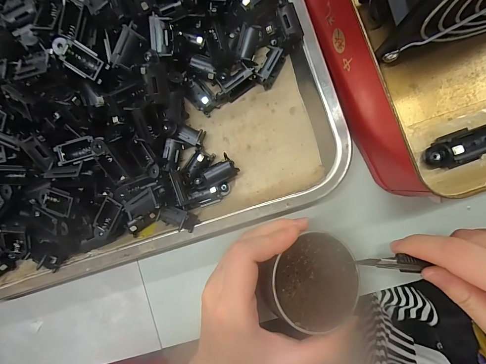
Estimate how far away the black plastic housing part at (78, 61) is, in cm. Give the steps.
Edge pixels: (52, 41), (100, 71)
Physical size ≈ 3.8 cm
Apparent size = √((100 − 52)² + (71 − 41)²) = 57 px
Focal length ≈ 280 px
Depth = focal length × physical size ÷ apparent size = 280 × 3.8 ÷ 57 = 18.7 cm
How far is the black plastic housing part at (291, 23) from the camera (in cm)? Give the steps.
Edge pixels: (282, 4), (295, 43)
Physical size ≈ 3.1 cm
Apparent size = √((295 − 282)² + (43 − 4)²) = 41 px
Depth = focal length × physical size ÷ apparent size = 280 × 3.1 ÷ 41 = 21.2 cm
